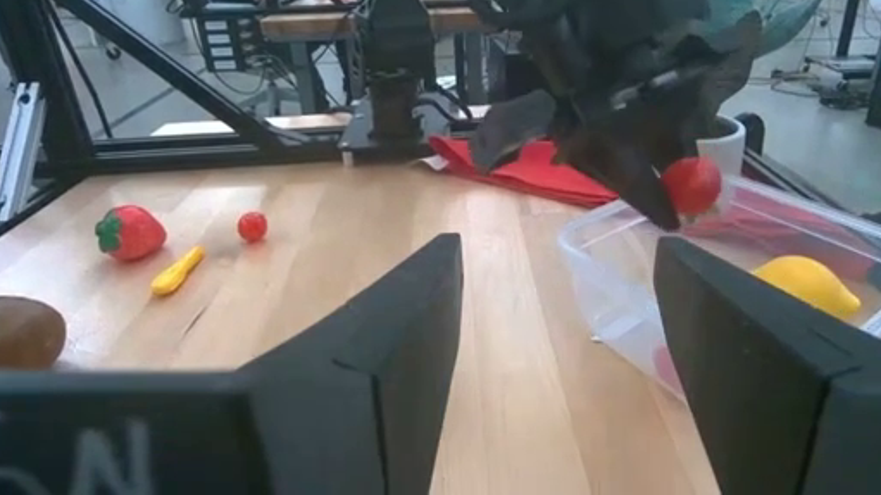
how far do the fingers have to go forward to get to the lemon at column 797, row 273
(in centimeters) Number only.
20.9

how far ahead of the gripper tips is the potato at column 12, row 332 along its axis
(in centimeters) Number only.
17.2

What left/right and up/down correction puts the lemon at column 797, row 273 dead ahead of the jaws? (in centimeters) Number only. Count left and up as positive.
[-17.1, -12.2]

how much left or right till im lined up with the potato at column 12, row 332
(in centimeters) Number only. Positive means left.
+29.9

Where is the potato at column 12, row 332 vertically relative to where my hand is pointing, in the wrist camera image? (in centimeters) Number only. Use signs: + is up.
-14.1

